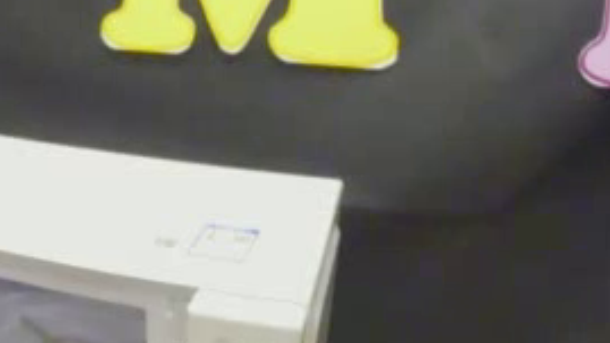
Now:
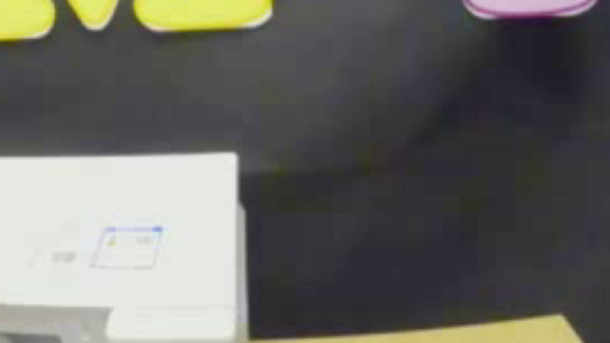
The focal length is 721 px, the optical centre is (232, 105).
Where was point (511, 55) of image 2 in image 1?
out of view
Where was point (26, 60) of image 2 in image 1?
[163, 73]
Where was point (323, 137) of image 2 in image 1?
[429, 182]
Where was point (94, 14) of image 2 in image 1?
[231, 39]
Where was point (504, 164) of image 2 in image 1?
[598, 228]
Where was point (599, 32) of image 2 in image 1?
out of view
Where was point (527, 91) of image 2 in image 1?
out of view
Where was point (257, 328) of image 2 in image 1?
out of view
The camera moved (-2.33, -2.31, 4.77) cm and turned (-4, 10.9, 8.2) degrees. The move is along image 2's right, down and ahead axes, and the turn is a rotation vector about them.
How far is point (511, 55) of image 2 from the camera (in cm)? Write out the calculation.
In image 1: out of view, so can't triangulate
Depth by eye ≈ 80.5 cm
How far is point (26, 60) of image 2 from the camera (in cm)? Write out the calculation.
In image 1: (163, 73)
Lens distortion: too large to triangulate
Depth by eye ≈ 81.0 cm
